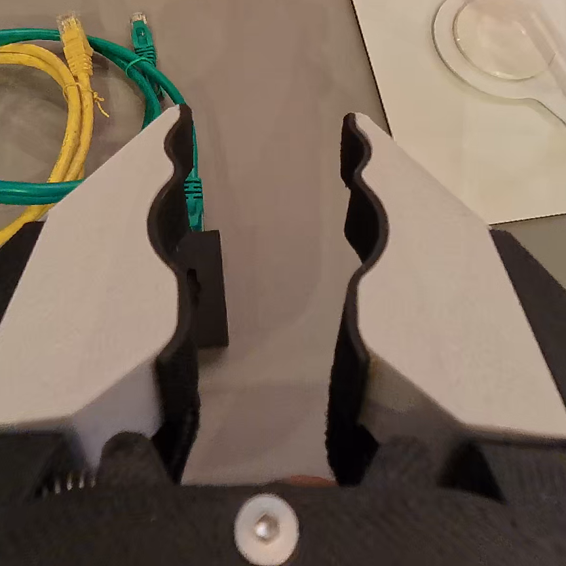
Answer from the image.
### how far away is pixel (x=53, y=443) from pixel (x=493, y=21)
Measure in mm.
338 mm.

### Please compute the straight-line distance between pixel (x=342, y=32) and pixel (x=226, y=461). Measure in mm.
248 mm.

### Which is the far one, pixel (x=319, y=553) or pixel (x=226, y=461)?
Pixel (x=226, y=461).

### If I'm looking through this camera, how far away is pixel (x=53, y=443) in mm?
66 mm.

